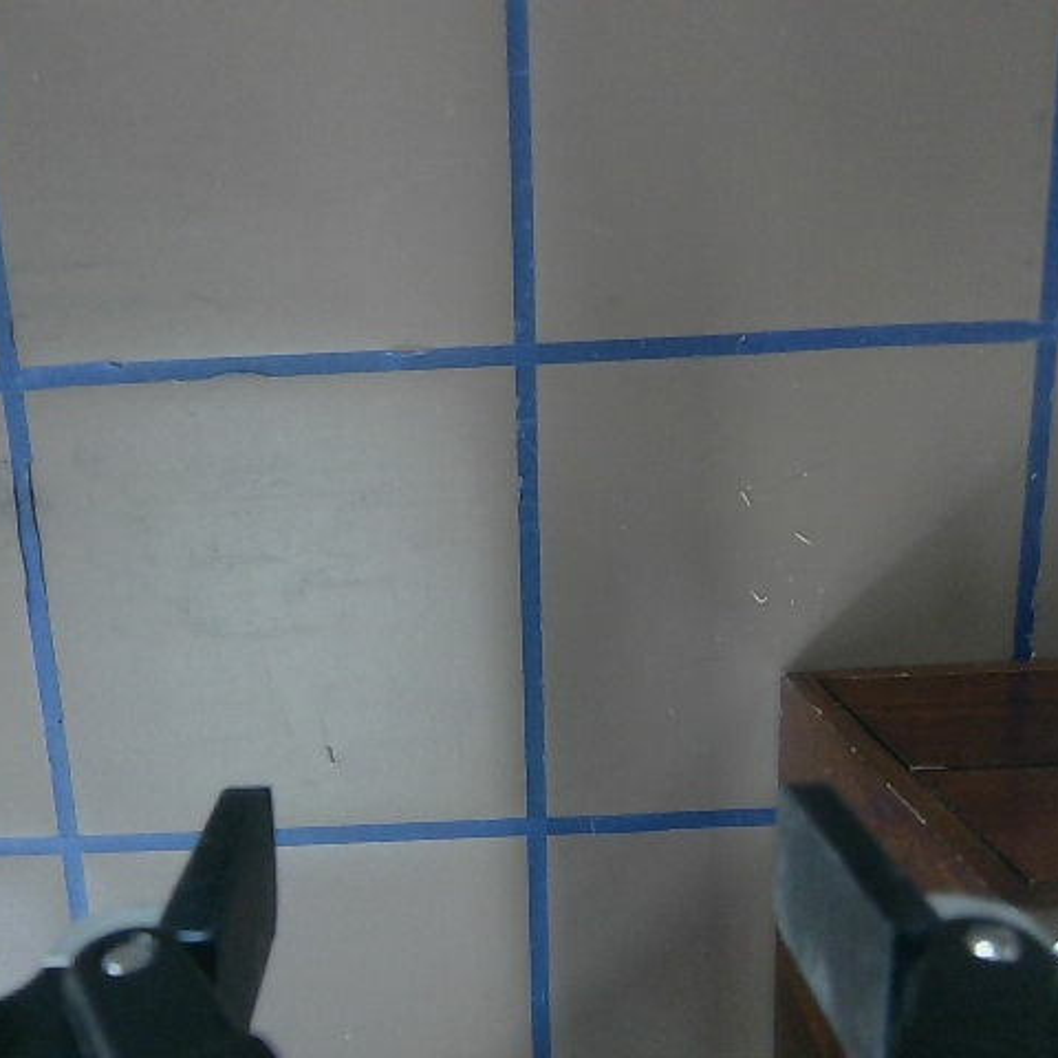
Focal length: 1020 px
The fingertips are 33.3 cm off the work surface.
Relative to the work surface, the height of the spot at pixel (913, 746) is 7.4 cm.
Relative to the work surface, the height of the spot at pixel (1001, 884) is 18.5 cm.
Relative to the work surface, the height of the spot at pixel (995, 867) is 17.3 cm.
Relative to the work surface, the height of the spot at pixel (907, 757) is 8.4 cm.
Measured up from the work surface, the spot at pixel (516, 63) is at 0.0 cm.
